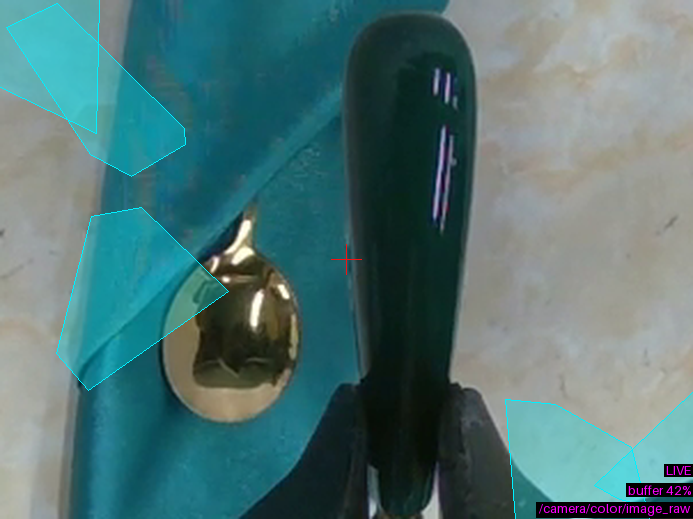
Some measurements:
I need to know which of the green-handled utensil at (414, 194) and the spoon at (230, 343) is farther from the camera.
spoon
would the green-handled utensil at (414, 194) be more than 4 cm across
No
